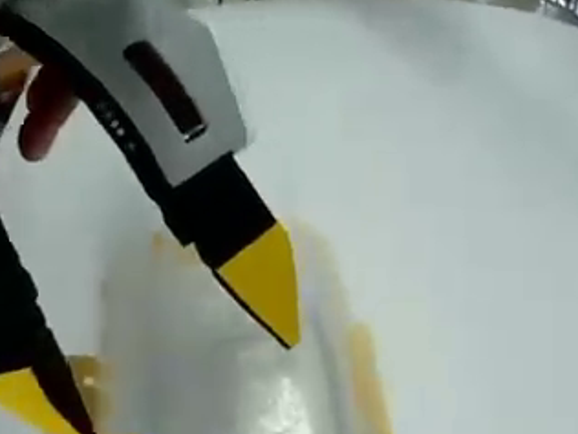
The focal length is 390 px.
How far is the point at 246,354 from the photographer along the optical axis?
0.705 ft

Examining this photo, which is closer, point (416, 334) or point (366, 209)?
point (416, 334)

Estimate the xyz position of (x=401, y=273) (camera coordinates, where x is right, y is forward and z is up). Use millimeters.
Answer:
(75, 248, -36)

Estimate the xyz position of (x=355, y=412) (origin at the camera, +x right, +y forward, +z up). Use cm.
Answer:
(3.9, 19.3, -10.7)

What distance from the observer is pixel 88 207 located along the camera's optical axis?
0.287 meters

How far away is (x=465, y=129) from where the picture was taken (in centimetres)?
34.4

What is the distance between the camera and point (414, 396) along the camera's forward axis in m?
0.198

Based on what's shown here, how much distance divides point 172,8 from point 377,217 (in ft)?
0.738

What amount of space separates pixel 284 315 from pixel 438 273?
6.67 inches

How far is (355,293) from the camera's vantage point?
239mm

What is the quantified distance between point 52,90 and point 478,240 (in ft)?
0.900

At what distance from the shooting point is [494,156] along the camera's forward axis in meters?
0.322

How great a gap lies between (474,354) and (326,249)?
0.120m

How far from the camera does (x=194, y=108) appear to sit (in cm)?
8.4

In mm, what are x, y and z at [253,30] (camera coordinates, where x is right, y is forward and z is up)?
(-42, 469, 248)

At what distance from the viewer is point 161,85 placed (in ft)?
0.262

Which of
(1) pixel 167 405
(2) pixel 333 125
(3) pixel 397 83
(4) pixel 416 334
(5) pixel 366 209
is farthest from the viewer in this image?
(3) pixel 397 83

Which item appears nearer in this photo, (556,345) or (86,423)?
(86,423)

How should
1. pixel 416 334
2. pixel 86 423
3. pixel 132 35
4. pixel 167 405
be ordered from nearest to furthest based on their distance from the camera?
pixel 132 35
pixel 86 423
pixel 167 405
pixel 416 334

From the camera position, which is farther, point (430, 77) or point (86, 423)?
point (430, 77)

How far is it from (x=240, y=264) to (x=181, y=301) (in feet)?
0.500

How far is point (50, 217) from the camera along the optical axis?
28.4 cm
